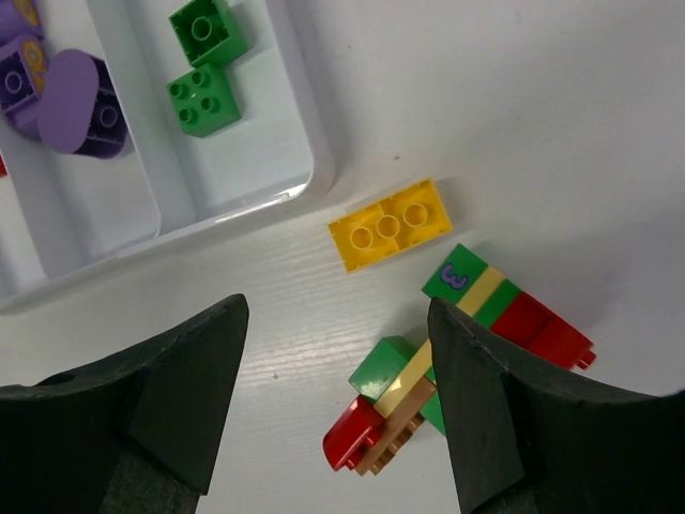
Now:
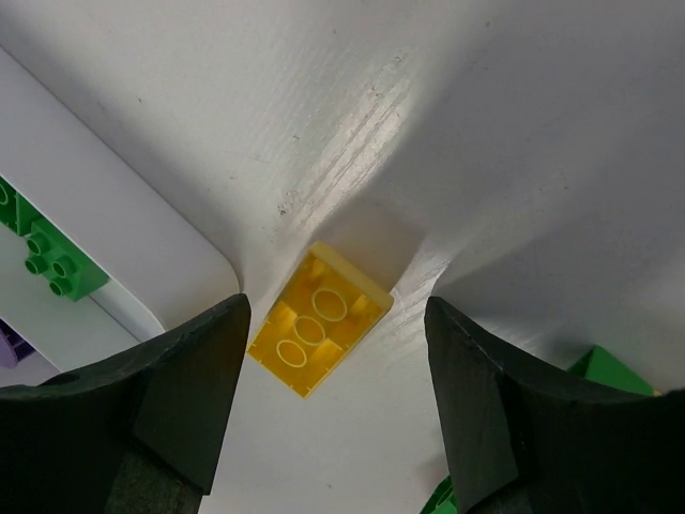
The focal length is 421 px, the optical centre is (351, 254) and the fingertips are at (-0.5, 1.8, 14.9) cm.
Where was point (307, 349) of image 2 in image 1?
[376, 238]
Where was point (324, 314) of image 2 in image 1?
[406, 219]
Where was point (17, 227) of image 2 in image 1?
[196, 59]
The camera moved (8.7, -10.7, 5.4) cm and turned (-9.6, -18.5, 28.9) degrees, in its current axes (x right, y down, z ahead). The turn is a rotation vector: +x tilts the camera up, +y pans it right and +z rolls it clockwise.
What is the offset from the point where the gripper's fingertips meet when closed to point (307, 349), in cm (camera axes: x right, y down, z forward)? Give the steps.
Same point in image 1: (376, 238)
Lens distortion: small
Corrected for the turn = (376, 238) rotated by (9.6, 18.5, -28.9) degrees = (486, 118)
Shift in y = 118 − 349 = -231 px
Pixels from centre = 118 − 254 = -136 px
Depth = (focal length × move down − pixels from centre × move ahead) / shift = (421 × (-10.7) − (-136) × 5.4) / (-231) = (-4504.7 − (-734.4)) / (-231) = -3770.3 / (-231) = 16.3 cm
Right of the camera = (x − centre x) × depth / focal length = (307 − 351) × 16.3 / 421 = -1.7 cm
Down from the camera = (y − centre y) × depth / focal length = (349 − 254) × 16.3 / 421 = 3.7 cm
From the fingertips = (right, down, depth) − fingertips = (-1.7, 3.7, 16.3) − (-0.5, 1.8, 14.9) = (-1.2, 1.9, 1.4) cm
Between the fingers? no
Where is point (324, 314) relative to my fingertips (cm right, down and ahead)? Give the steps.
Same point in image 1: (406, 219)
Lens distortion: small
Corrected for the turn = (406, 219) rotated by (9.6, 18.5, -28.9) degrees = (507, 80)
Shift in y = 80 − 314 = -234 px
Pixels from centre = 80 − 254 = -174 px
Depth = (focal length × move down − pixels from centre × move ahead) / shift = (421 × (-10.7) − (-174) × 5.4) / (-234) = (-4504.7 − (-939.6)) / (-234) = -3565.1 / (-234) = 15.2 cm
Right of the camera = (x − centre x) × depth / focal length = (324 − 351) × 15.2 / 421 = -1.0 cm
Down from the camera = (y − centre y) × depth / focal length = (314 − 254) × 15.2 / 421 = 2.2 cm
From the fingertips = (right, down, depth) − fingertips = (-1.0, 2.2, 15.2) − (-0.5, 1.8, 14.9) = (-0.5, 0.4, 0.3) cm
Between the fingers? yes
